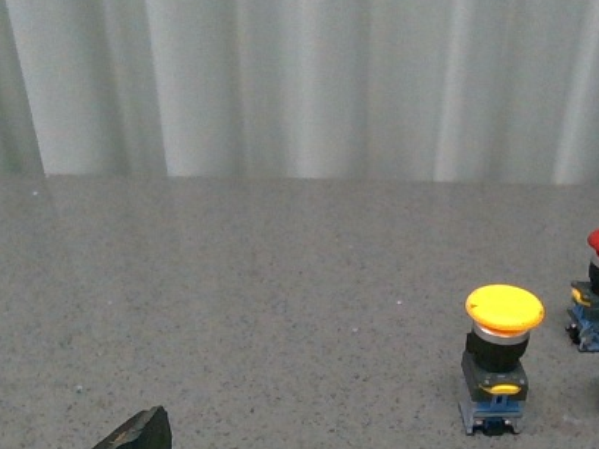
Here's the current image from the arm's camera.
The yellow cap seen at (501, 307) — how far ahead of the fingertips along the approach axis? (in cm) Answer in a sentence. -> Along the gripper's pointing direction, the yellow cap seen at (501, 307) lies ahead of the fingertips by 17.1 centimetres.
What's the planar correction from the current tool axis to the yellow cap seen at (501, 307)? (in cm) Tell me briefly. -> Shift 6.7 centimetres right and 8.0 centimetres down.
